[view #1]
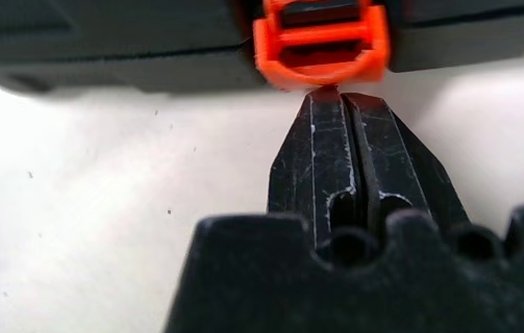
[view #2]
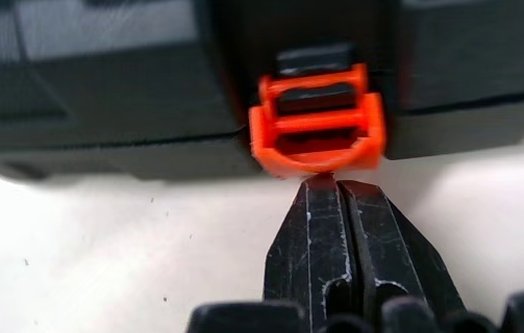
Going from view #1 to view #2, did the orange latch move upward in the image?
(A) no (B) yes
(A) no
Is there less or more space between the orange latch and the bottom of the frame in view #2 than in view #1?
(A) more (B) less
(B) less
